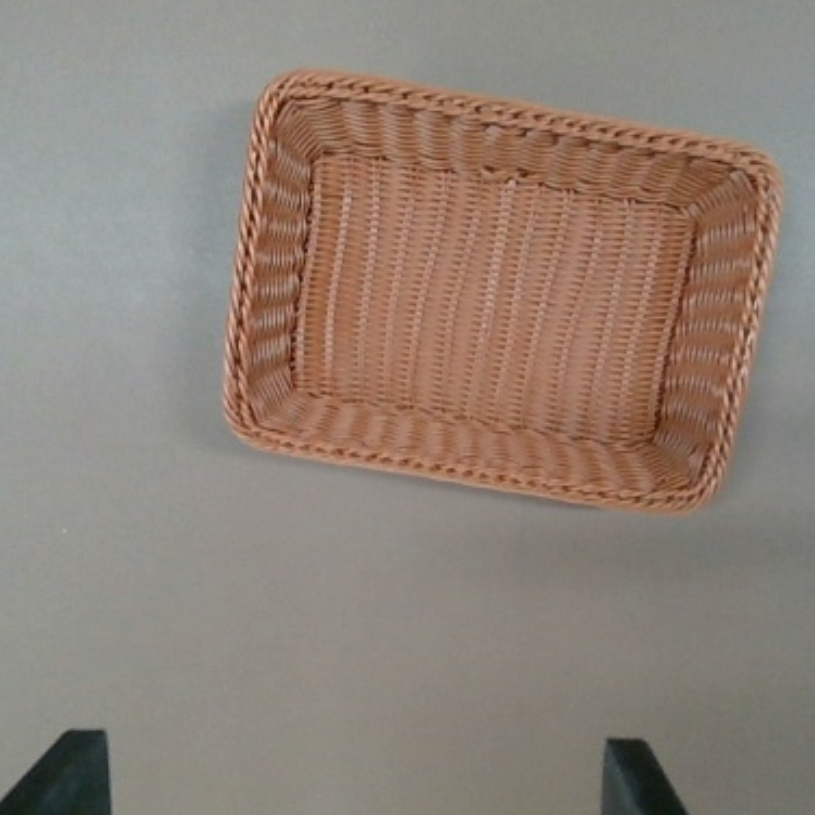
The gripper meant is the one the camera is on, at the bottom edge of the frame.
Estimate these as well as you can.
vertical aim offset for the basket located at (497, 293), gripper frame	14cm up.
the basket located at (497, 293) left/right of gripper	Right.
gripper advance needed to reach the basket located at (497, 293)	39cm.
